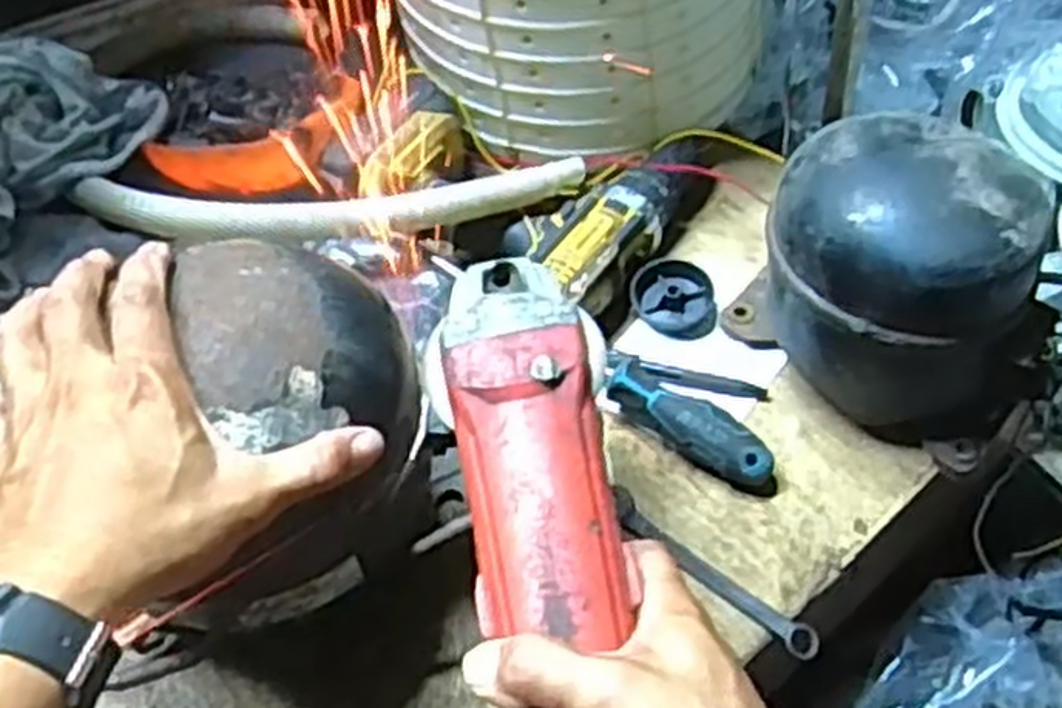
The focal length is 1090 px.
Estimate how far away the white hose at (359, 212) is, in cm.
69.7
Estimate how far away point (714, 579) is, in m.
0.612
